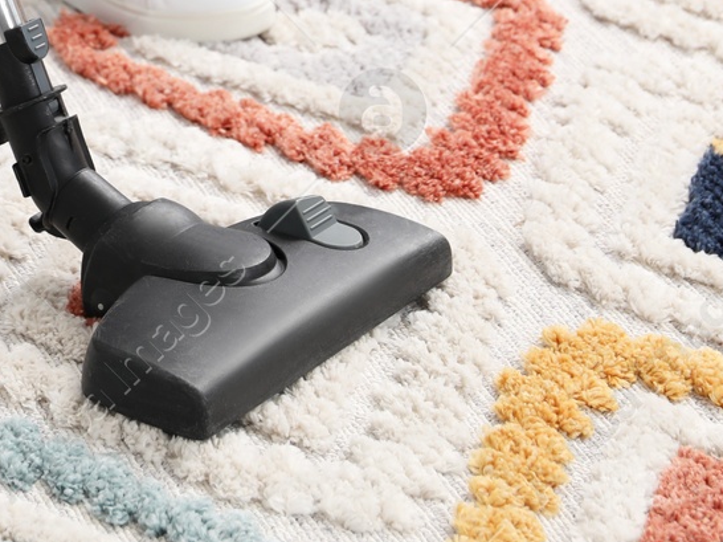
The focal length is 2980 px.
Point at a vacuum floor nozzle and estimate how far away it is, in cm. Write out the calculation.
Pixel: (257, 317)
Edges: (88, 396), (432, 232)
Size in pixels = √((432 - 88)² + (396 - 232)²) = 381 px
Real size ≈ 23.4 cm
Depth = focal length × real size / size in pixels = 2980 × 23.4 / 381 = 183.0 cm
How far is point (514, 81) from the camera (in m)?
2.122
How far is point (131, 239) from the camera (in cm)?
184.7
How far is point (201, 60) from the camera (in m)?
2.166
